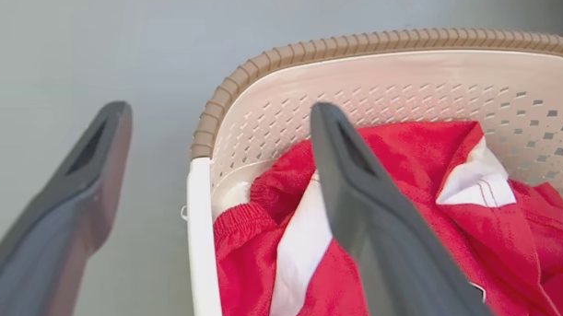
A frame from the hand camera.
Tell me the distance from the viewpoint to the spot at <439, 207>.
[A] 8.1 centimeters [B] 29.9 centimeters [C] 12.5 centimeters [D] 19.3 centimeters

B

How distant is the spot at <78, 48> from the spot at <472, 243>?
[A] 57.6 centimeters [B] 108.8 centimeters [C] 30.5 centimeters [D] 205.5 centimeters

C

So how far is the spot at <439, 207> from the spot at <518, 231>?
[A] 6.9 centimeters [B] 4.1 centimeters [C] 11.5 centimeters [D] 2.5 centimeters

B

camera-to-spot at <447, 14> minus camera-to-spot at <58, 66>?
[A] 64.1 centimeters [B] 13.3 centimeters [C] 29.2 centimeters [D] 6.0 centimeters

B

